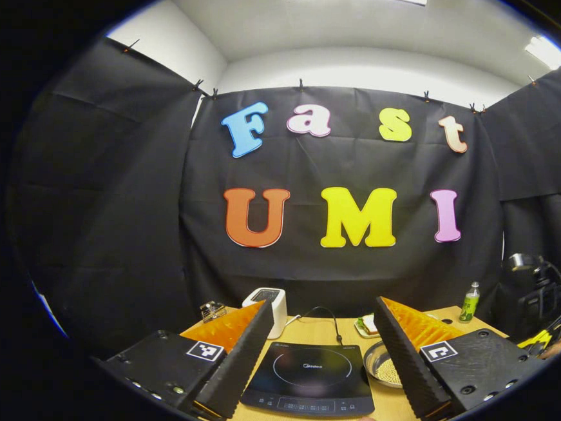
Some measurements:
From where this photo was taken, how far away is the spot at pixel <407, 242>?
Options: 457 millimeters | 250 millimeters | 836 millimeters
836 millimeters

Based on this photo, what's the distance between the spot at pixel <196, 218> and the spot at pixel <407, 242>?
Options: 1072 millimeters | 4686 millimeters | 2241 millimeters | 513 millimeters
1072 millimeters

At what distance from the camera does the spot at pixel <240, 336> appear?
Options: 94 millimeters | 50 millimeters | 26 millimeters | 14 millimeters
94 millimeters

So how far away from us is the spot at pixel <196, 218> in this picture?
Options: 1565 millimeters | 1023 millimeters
1023 millimeters

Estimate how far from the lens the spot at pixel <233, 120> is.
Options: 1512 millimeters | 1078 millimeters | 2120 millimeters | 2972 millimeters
1078 millimeters

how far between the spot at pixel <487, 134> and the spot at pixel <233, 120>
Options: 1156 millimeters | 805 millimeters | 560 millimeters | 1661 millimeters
1661 millimeters

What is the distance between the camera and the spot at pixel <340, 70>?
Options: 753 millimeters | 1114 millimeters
1114 millimeters

